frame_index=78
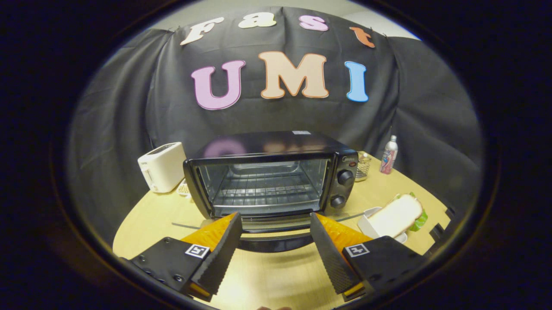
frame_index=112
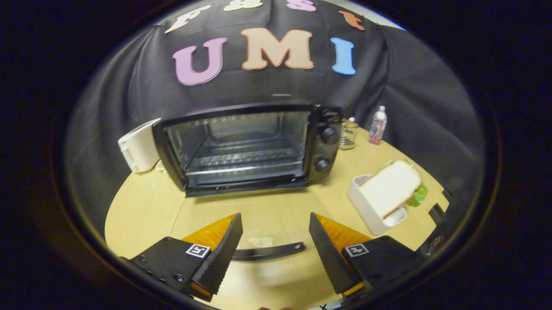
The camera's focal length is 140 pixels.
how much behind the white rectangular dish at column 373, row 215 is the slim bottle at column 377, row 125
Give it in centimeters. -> 29.5 cm
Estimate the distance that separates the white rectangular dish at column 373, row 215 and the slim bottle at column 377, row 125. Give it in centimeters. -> 48.6 cm
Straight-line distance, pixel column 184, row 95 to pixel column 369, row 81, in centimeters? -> 112.7 cm
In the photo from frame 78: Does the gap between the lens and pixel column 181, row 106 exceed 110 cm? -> No
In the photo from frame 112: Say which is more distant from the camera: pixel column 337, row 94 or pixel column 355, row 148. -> Pixel column 337, row 94
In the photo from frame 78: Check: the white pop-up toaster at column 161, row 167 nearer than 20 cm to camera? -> No
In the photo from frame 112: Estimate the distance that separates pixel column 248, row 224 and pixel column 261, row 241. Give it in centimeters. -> 4.2 cm
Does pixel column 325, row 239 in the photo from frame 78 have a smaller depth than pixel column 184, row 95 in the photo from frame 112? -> Yes
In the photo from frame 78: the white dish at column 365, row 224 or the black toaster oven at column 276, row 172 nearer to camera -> The white dish
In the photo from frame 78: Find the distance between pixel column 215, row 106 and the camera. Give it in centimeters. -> 63.2 cm
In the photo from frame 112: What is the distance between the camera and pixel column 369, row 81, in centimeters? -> 65.5 cm
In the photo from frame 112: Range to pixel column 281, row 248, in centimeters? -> 16.2 cm
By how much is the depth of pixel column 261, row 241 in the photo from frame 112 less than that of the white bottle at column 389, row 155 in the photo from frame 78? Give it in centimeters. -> 31.5 cm
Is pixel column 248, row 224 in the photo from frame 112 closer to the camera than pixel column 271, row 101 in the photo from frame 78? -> Yes
